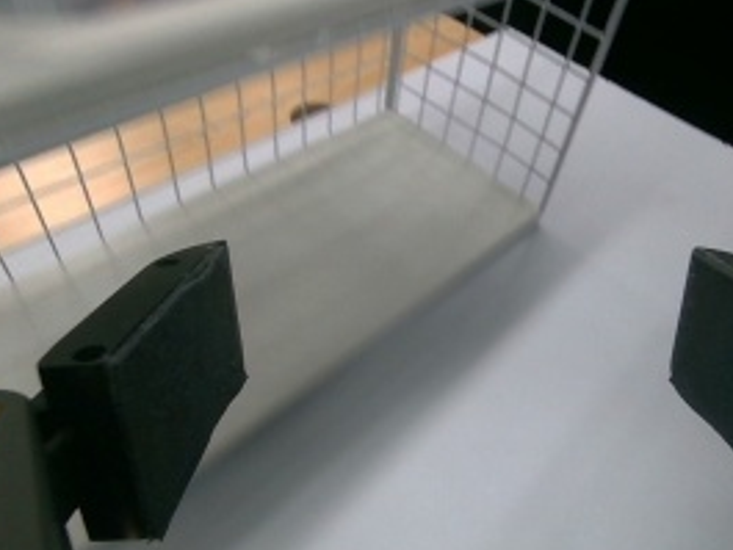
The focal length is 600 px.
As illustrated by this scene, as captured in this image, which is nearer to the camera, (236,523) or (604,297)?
(236,523)

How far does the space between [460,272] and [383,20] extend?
0.199 m

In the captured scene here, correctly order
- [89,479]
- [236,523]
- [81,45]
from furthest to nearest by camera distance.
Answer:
1. [236,523]
2. [81,45]
3. [89,479]

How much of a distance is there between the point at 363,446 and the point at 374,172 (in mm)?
203

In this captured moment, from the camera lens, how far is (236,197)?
0.397 meters

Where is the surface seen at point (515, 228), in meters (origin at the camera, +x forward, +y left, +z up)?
(0.402, -0.102, 0.032)

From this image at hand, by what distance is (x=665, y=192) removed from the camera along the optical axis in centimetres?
46.6

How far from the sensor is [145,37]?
153 millimetres

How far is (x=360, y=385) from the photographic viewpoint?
0.325 metres

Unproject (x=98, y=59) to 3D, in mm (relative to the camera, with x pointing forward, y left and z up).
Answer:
(146, 62, 50)

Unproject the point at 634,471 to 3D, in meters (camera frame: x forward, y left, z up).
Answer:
(0.301, -0.142, -0.104)

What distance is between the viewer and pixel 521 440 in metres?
0.310

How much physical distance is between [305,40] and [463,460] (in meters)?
0.213

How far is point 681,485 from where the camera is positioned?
297mm

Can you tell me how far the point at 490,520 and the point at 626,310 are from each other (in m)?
0.176

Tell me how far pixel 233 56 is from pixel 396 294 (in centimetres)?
20.4

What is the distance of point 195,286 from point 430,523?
225 mm

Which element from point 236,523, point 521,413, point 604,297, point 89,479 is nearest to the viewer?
point 89,479

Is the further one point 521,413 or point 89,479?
point 521,413

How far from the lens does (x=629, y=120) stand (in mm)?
536

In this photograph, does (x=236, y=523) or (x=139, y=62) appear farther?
(x=236, y=523)

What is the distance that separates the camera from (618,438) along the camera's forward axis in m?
0.314

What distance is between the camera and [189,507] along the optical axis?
10.86 inches
